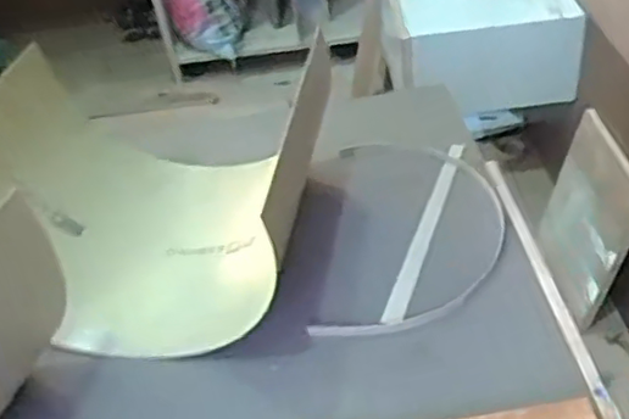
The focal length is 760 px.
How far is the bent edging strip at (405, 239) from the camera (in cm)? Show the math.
Opposite edges: (334, 237), (505, 237)
Physical size ≈ 19.9 cm
Size in pixels = 505 - 334 = 171 px
Distance from the camera = focal length × physical size / size in pixels = 760 × 19.9 / 171 = 88.4 cm
